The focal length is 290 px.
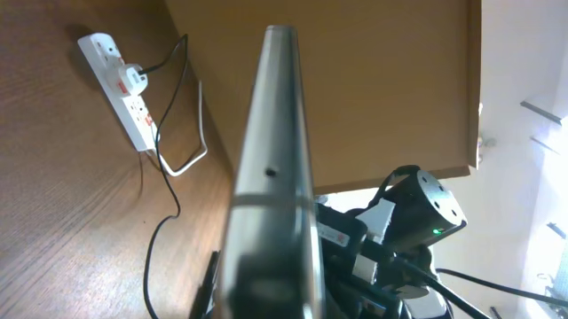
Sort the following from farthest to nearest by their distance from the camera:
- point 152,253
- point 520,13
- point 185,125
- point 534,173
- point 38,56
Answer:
1. point 534,173
2. point 520,13
3. point 185,125
4. point 152,253
5. point 38,56

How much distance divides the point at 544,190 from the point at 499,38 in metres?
1.592

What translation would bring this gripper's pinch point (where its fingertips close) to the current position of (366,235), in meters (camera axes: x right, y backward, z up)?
(0.053, -0.088, -0.014)

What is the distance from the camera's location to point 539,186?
2.804 meters

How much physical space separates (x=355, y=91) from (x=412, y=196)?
2.143ft

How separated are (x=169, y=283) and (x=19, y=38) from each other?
1.459 ft

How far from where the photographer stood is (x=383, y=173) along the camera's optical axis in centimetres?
96.4

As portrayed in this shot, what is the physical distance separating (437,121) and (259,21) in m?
0.597

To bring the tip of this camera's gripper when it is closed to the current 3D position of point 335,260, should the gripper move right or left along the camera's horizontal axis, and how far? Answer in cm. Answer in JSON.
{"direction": "right", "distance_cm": 3.5}

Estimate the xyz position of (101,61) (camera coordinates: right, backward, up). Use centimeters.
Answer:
(-29.5, -46.0, 15.9)

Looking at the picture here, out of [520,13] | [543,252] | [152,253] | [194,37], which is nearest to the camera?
[152,253]

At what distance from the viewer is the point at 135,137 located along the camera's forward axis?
52.5 cm

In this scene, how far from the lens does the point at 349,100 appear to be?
0.862 metres

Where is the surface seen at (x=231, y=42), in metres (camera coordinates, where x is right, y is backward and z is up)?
(-0.153, -0.825, 0.339)

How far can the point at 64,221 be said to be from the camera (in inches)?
14.44

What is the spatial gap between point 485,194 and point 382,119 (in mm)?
2745

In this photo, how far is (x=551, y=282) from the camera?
3230mm

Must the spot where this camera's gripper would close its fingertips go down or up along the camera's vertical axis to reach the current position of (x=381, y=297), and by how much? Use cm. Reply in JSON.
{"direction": "down", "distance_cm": 6.6}

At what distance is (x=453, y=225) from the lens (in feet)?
0.776

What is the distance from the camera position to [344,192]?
1.019m

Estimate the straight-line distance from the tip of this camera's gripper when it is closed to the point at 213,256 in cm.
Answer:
70.8

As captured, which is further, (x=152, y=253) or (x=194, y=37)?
(x=194, y=37)

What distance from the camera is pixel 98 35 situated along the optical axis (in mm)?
465

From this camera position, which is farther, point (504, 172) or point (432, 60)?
point (504, 172)

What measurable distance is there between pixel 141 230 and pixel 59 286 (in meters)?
0.163

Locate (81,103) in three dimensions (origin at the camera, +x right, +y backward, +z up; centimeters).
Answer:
(-30.9, -43.4, 8.7)

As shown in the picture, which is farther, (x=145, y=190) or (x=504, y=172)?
(x=504, y=172)
